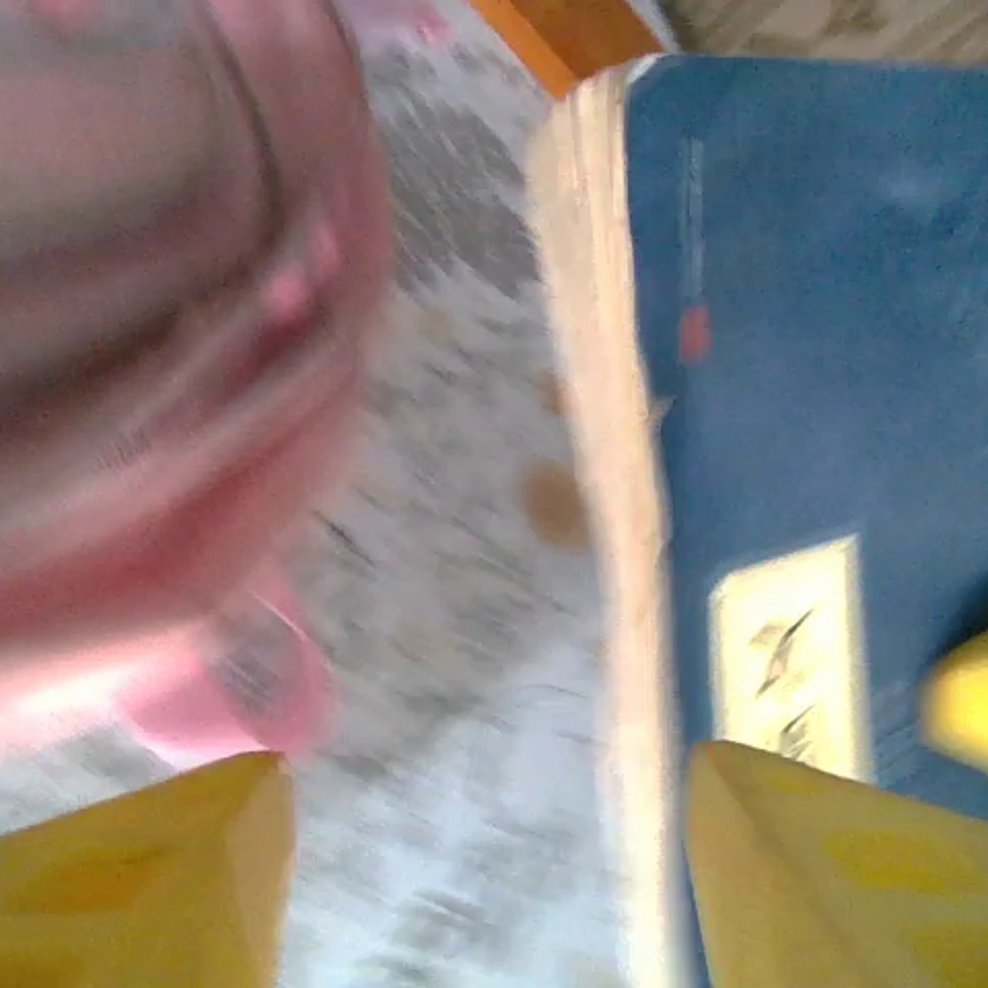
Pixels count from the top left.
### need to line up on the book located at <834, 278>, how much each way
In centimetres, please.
Right by 6 centimetres, up by 5 centimetres.

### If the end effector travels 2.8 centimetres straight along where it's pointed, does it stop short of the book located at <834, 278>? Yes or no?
Yes.

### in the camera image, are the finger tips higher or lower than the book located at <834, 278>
Lower.

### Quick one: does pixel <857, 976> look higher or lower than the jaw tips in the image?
Lower.

